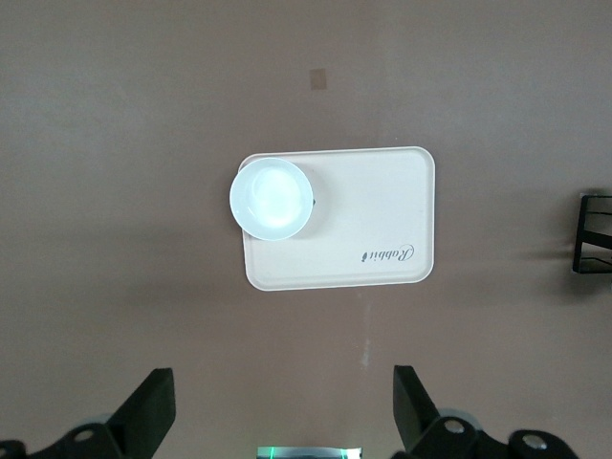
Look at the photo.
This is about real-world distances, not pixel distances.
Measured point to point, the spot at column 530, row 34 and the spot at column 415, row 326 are 48.5 cm apart.
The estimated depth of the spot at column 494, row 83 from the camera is 56.0 cm.
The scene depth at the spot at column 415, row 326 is 62.8 cm.
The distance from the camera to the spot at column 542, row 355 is 64.5 cm.
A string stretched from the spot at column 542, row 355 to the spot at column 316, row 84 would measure 59.9 cm.
